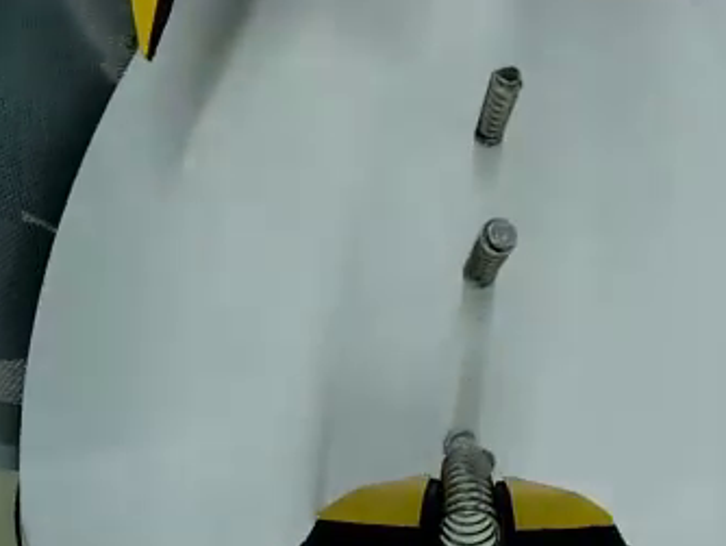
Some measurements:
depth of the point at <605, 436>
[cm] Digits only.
19.7
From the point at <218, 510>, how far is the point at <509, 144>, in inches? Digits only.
9.9
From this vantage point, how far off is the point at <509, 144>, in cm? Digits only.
24.5
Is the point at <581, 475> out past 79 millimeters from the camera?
yes
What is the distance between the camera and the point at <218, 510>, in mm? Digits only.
205
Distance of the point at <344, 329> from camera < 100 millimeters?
no
